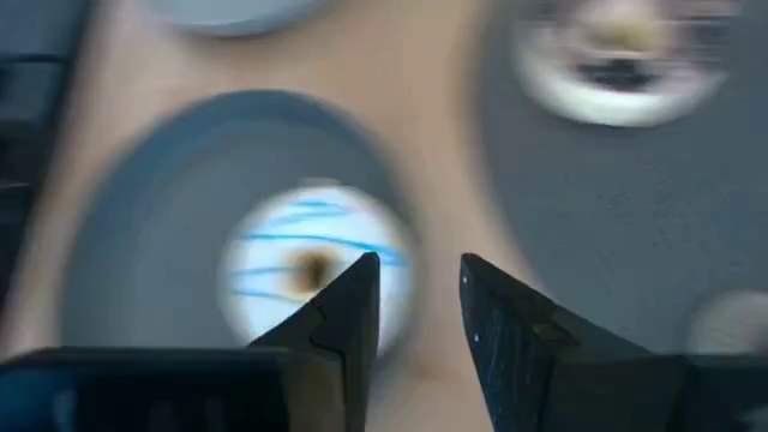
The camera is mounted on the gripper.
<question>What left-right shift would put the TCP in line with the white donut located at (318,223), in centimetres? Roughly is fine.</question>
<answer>Left by 4 centimetres.</answer>
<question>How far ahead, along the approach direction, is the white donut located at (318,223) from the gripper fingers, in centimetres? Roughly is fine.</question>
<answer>About 7 centimetres.</answer>
